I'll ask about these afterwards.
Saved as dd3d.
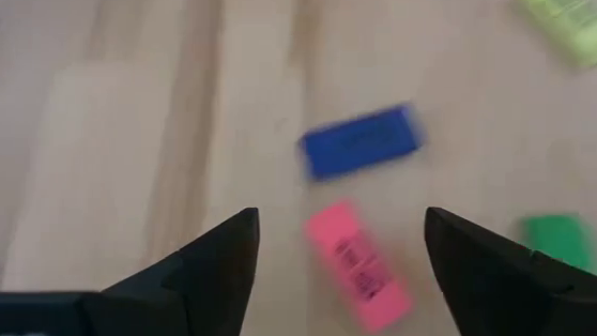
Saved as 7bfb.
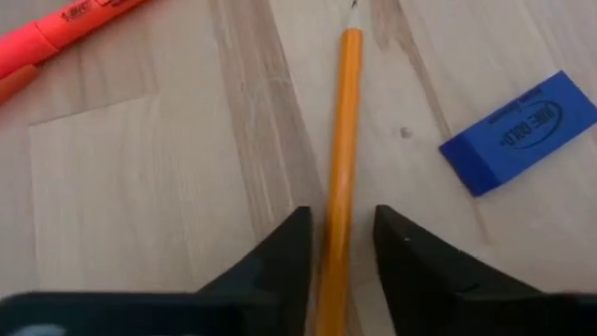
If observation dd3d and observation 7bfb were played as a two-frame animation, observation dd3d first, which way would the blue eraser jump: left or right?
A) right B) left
A
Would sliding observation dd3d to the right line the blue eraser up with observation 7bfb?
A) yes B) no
A
